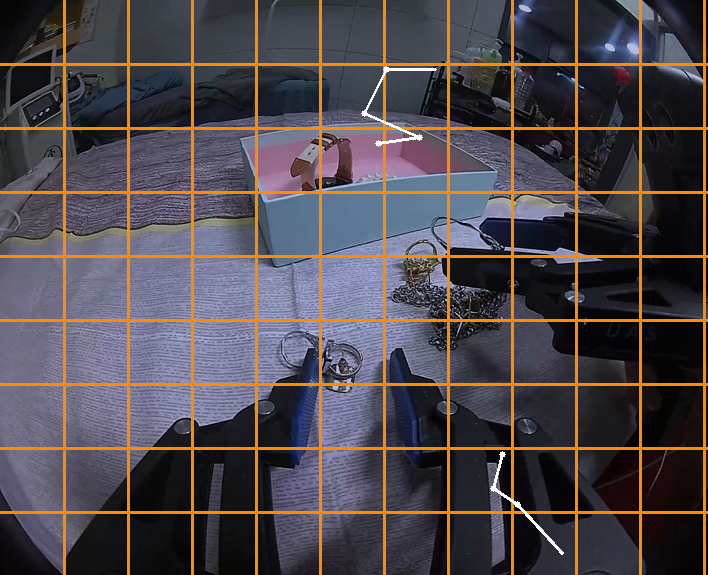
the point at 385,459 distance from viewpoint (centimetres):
10
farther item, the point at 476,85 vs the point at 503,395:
point at 476,85
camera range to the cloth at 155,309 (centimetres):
13
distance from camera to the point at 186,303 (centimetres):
14
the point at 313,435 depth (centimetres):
10
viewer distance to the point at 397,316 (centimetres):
15
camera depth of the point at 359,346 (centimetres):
14
